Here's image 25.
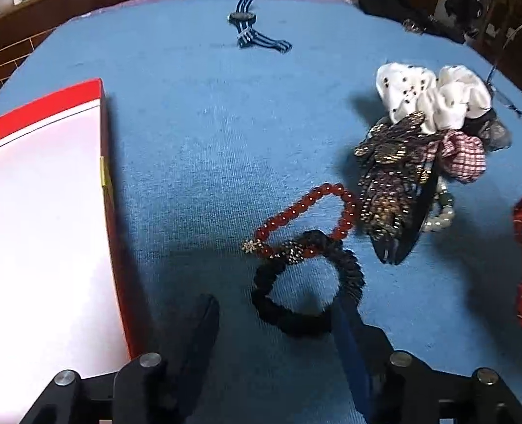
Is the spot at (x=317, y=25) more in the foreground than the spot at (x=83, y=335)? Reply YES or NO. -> NO.
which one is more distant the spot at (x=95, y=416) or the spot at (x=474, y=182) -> The spot at (x=474, y=182).
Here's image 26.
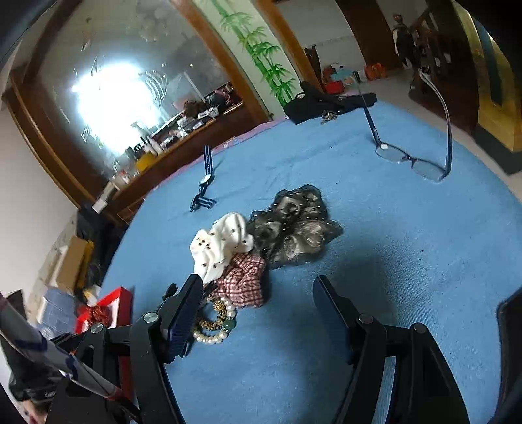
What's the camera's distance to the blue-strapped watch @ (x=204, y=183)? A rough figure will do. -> 48cm.
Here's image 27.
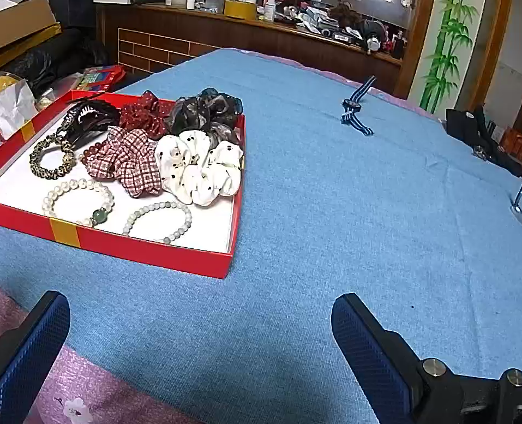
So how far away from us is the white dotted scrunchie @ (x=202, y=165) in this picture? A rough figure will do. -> 33cm.
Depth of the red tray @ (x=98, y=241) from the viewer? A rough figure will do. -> 24cm.
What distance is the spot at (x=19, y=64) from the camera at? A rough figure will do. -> 81cm.
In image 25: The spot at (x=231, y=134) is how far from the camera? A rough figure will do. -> 23cm.
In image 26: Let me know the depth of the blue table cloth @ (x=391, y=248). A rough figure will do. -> 17cm.
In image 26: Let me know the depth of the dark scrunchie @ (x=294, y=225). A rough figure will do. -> 20cm.
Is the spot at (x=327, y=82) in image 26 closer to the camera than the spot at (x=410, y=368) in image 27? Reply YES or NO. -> NO.
